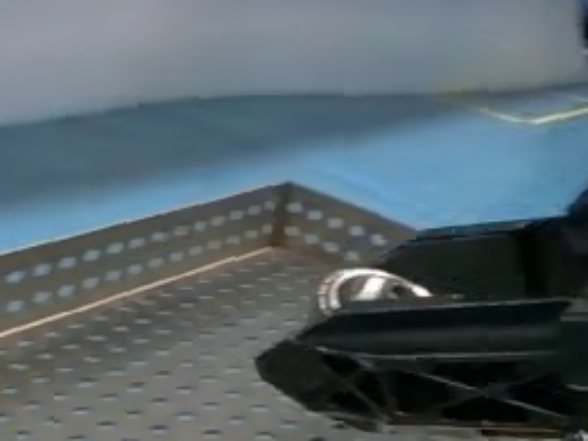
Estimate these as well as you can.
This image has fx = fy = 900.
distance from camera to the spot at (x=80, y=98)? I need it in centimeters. 72.3cm
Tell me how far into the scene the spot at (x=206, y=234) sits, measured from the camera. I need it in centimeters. 49.7cm
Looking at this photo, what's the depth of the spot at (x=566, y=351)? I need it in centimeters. 15.1cm
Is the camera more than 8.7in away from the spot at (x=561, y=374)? no
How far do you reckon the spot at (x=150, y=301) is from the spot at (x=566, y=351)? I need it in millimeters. 321mm
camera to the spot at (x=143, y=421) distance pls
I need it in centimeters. 34.5cm
